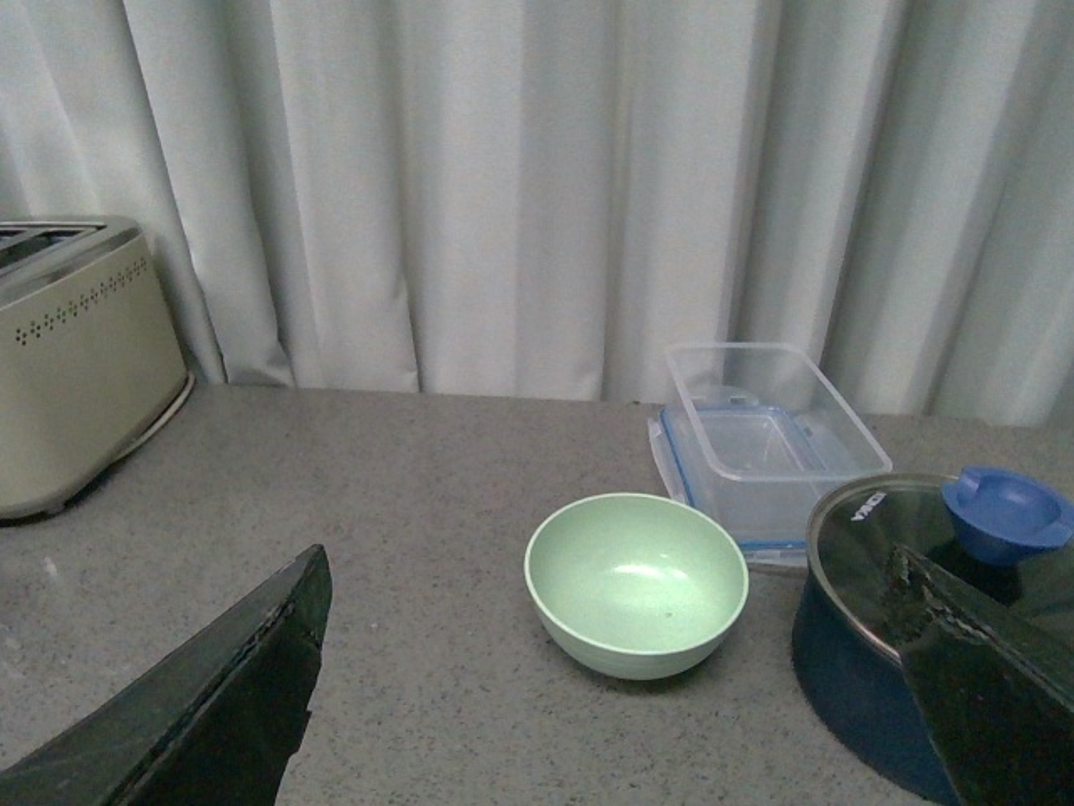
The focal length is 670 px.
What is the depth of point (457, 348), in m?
0.666
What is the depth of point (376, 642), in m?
0.421
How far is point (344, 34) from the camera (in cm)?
51.8
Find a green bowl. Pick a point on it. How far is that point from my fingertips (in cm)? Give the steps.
Where the fingertips would meet: at (590, 561), depth ≈ 10.0 cm
Green bowl: at (636, 581), depth ≈ 44.9 cm
Forward = object depth - fingertip depth = 44.9 - 10.0 = 34.9 cm
Right of the fingertips ≈ 5.9 cm
Down from the fingertips ≈ 9.2 cm
Total distance = √(forward² + right² + down²) = √(34.9² + 5.9² + 9.2²) = 36.6 cm
